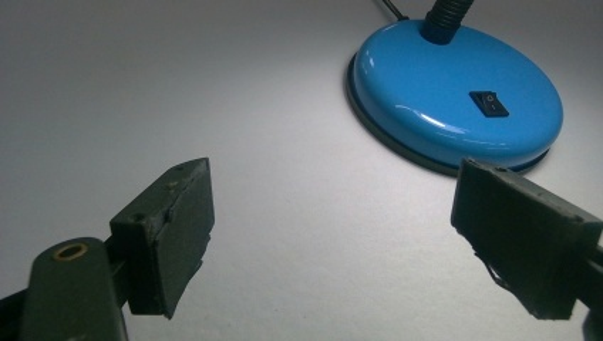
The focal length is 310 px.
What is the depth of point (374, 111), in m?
0.189
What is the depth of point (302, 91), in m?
0.211
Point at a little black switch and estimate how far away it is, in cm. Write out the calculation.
Pixel: (489, 103)
Edge pixels: (480, 91), (499, 117)
Span in pixels = sqrt((499 - 480)**2 + (117 - 91)**2) = 32 px
Actual span ~ 2.0 cm
Distance = focal length * actual span / span in pixels = 310 * 2.0 / 32 = 19.4 cm
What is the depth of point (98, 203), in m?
0.145
